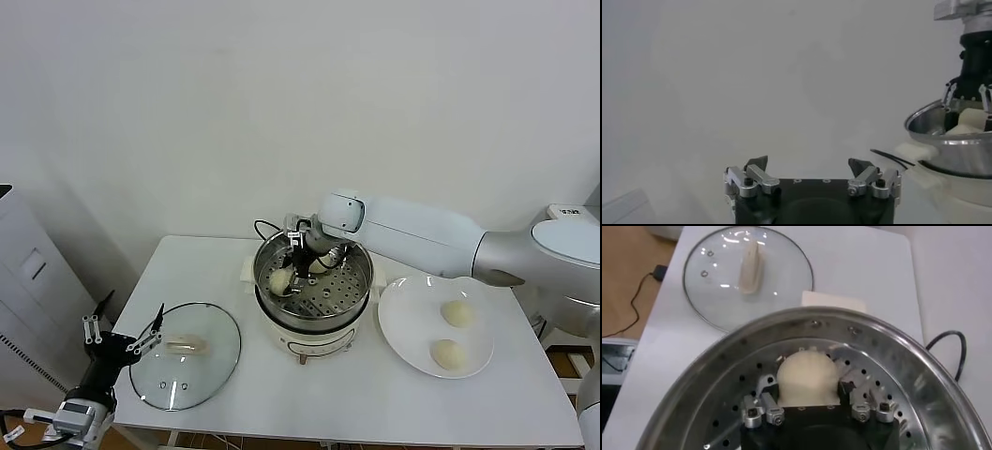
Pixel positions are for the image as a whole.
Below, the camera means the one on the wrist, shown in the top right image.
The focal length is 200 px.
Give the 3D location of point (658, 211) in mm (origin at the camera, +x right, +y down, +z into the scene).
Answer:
(-460, 325, 652)

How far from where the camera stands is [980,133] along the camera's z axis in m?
0.303

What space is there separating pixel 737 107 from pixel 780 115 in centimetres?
13.8

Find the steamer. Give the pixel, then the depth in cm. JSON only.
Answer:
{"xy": [949, 152], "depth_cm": 34.1}

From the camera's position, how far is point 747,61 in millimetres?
633

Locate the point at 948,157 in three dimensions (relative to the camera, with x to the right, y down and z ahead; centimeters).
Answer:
(26.3, 7.8, 34.6)

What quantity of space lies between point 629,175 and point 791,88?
23.67 inches

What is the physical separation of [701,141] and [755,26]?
0.404 metres

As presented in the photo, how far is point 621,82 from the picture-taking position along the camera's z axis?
2.081 ft

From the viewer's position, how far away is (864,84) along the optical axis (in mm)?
641

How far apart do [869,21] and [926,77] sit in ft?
0.838

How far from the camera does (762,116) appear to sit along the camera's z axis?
642 mm

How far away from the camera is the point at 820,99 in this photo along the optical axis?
2.106ft

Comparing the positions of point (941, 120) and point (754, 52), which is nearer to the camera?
point (941, 120)

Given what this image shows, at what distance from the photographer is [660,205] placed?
25.65 inches

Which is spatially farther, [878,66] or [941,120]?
[878,66]

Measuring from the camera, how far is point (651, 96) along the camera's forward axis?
0.635m

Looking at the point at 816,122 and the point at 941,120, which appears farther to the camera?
the point at 816,122
